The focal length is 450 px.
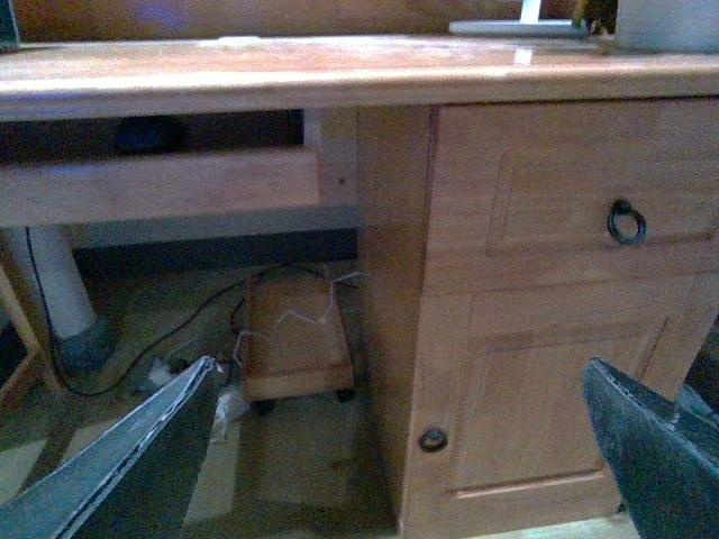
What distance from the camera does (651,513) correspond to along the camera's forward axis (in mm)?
81

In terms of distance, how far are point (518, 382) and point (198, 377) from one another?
1.815ft

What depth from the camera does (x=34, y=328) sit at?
3.273ft

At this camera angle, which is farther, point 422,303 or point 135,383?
point 135,383

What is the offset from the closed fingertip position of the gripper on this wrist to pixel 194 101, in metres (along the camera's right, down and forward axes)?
(-0.129, -0.150, 0.228)

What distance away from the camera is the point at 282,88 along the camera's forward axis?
0.335 meters

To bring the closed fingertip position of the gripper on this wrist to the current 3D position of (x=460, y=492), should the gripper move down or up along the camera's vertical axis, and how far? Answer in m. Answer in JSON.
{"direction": "down", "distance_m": 0.312}

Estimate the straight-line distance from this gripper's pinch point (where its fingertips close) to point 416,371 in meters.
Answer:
0.453

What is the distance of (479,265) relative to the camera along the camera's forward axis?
0.463 metres

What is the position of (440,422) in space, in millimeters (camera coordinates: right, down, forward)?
(108, 198, 597)

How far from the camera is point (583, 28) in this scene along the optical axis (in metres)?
0.643

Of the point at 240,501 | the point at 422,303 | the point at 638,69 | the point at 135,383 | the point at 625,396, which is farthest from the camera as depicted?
the point at 135,383

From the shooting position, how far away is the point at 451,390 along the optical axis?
1.858 feet

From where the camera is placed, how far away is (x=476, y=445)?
24.93 inches

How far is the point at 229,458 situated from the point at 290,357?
25.4 centimetres

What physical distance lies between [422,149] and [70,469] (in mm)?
399

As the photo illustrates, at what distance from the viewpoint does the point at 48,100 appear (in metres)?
0.309

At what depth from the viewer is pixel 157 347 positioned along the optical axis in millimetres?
1220

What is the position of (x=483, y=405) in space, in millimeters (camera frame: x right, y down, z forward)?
(164, 174, 591)

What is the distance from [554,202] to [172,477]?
0.430 metres

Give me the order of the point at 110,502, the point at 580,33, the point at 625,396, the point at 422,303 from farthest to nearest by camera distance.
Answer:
the point at 580,33, the point at 422,303, the point at 625,396, the point at 110,502

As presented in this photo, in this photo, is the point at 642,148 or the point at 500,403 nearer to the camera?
the point at 642,148

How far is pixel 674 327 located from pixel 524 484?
1.071 ft

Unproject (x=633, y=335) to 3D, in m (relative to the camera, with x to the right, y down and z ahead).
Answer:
(0.343, 0.076, 0.558)

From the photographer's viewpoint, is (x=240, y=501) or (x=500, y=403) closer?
(x=500, y=403)

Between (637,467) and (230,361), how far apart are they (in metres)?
1.165

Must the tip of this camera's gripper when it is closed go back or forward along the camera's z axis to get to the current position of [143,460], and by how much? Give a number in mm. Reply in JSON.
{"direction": "back", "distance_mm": 29}
